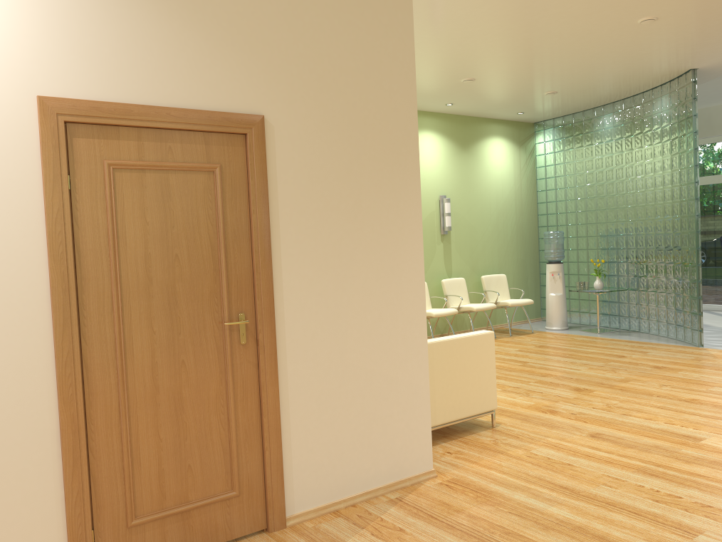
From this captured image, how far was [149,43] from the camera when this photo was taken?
9.40 feet

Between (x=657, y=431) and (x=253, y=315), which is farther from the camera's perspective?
(x=657, y=431)

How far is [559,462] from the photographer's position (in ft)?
13.2

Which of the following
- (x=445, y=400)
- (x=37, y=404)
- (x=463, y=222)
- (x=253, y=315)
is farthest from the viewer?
(x=463, y=222)

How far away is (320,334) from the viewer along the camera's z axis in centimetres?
340

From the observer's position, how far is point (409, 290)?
12.3ft

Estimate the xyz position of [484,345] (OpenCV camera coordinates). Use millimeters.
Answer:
(928, 562, 4744)

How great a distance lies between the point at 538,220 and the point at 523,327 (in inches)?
74.6

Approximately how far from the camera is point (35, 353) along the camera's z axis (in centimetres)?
260

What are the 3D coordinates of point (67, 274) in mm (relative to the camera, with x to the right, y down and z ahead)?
(-1234, 15, 2653)

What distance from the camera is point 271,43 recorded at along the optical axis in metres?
3.22

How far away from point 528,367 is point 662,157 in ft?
11.9

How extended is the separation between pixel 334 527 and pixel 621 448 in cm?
213

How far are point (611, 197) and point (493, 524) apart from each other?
24.0ft

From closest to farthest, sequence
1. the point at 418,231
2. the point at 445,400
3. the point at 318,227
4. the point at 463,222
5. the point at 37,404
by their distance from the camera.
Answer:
the point at 37,404 < the point at 318,227 < the point at 418,231 < the point at 445,400 < the point at 463,222

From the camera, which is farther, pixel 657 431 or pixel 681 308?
pixel 681 308

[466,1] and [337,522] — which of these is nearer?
[337,522]

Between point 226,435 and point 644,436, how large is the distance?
3.01 m

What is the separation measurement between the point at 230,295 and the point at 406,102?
1.57 m

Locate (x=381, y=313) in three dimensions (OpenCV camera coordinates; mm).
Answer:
(117, 247, 3642)

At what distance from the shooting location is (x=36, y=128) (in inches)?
102

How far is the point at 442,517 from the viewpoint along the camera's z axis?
10.8 feet

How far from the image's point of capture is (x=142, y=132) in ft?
9.37
